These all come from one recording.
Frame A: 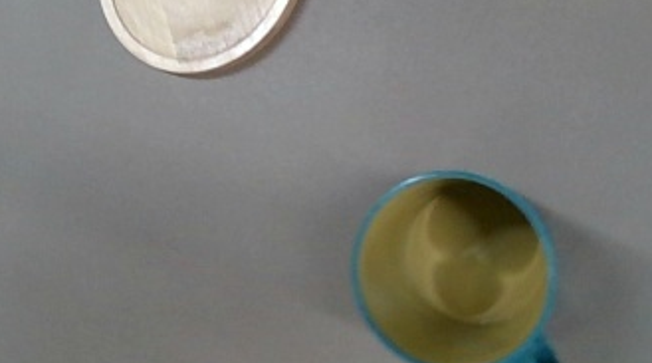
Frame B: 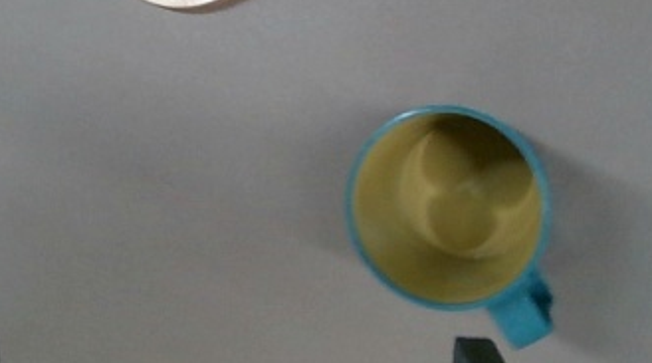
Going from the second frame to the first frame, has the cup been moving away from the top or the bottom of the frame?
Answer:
the top
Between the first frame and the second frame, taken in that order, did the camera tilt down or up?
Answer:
down
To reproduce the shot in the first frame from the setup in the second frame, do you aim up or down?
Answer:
up
